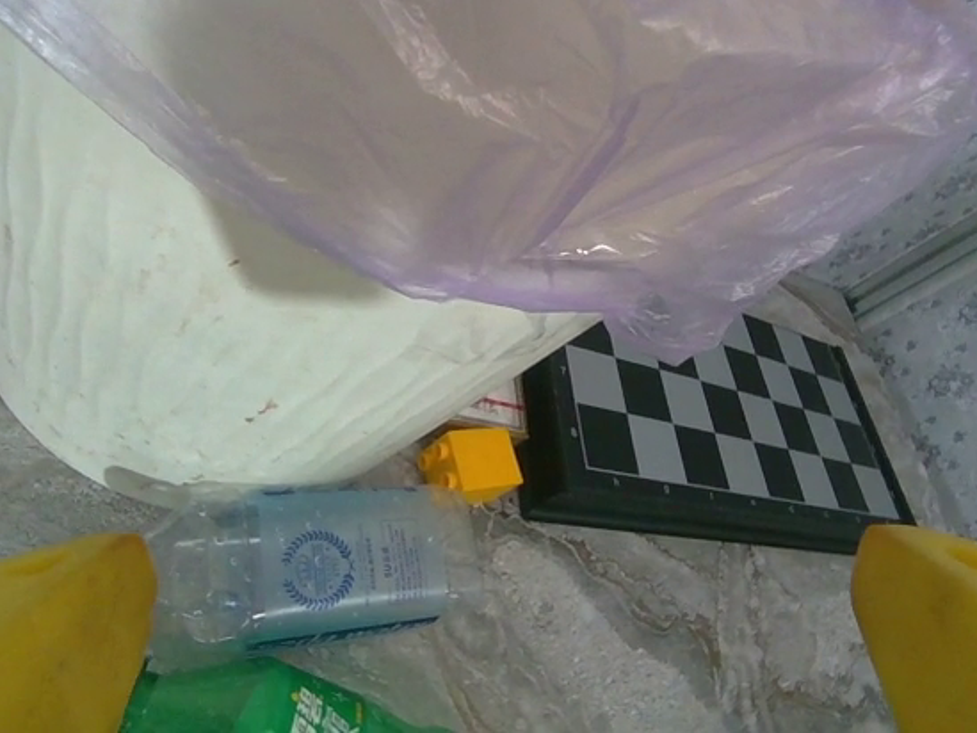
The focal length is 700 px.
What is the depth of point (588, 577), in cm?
39.7
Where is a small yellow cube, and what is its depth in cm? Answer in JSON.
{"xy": [470, 461], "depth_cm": 35.6}
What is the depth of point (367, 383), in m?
0.195
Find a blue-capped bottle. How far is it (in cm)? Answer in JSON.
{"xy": [269, 571], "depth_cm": 24.9}
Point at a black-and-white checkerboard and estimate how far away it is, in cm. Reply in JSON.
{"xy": [748, 440], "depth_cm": 48.2}
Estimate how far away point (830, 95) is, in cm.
10.7
